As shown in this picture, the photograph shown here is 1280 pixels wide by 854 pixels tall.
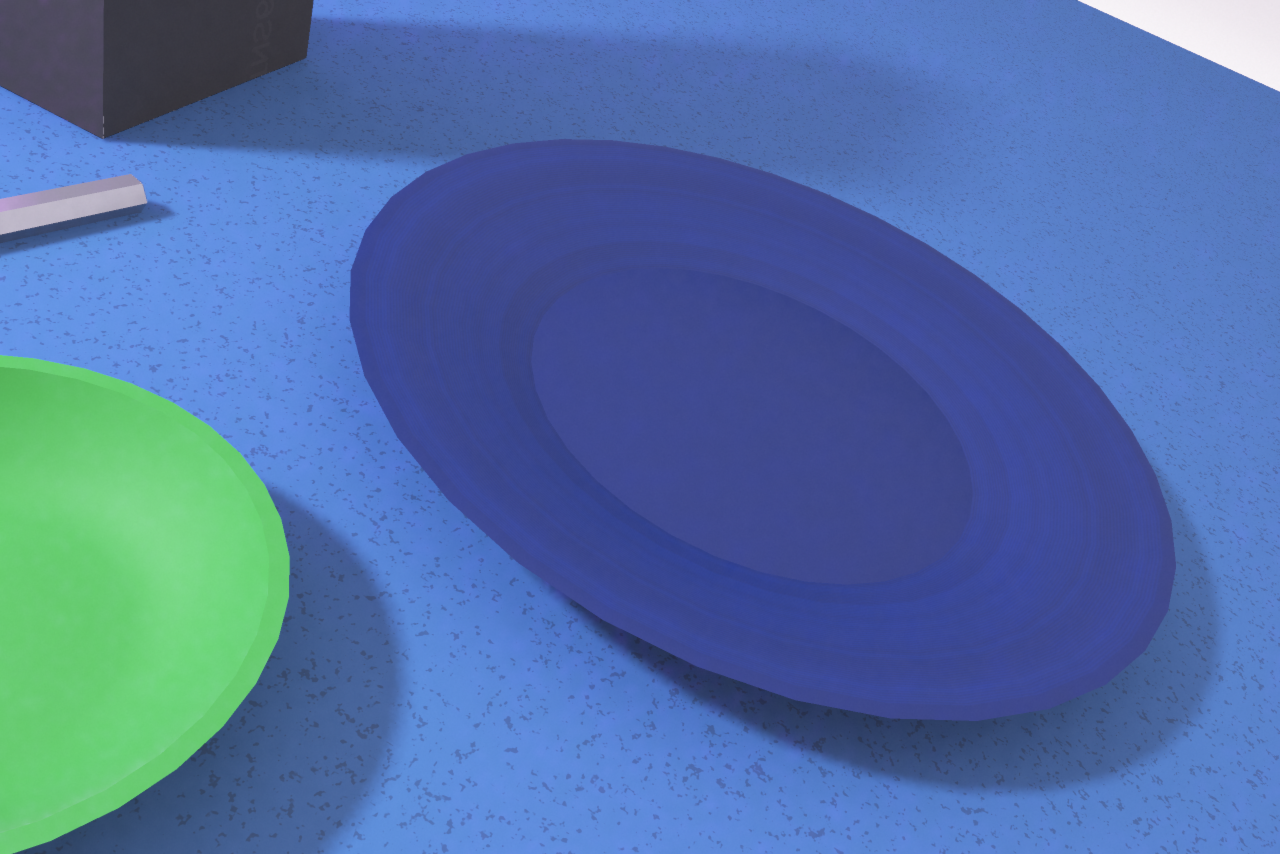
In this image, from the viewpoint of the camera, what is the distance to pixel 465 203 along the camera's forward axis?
272 millimetres

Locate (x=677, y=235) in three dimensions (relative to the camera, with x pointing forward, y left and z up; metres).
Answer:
(0.308, -0.010, 0.053)

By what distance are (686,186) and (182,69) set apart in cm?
13.7

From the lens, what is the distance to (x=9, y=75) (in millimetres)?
272

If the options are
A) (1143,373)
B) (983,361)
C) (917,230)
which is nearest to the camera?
(983,361)

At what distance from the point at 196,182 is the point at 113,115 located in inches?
1.02

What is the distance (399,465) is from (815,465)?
0.10 metres

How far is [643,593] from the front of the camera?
19.3 cm

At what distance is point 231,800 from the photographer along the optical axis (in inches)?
6.25

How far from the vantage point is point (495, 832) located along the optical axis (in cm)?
16.8

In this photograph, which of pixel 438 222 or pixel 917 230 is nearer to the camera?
pixel 438 222

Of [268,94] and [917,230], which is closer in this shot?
[268,94]

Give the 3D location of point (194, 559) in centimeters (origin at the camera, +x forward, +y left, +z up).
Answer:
(17.7, 7.1, -2.1)

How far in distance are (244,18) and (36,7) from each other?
0.06 metres

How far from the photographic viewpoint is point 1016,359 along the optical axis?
30.2 centimetres

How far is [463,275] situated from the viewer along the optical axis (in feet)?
0.84

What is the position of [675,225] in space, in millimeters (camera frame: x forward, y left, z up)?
(310, -10, 56)

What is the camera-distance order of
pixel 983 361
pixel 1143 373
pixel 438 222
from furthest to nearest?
pixel 1143 373, pixel 983 361, pixel 438 222

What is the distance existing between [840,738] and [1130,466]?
118mm

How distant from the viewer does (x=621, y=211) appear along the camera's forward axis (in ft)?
0.99

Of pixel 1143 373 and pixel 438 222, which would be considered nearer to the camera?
pixel 438 222

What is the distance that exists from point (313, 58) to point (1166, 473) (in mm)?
279

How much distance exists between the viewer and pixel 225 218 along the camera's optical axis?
264 millimetres
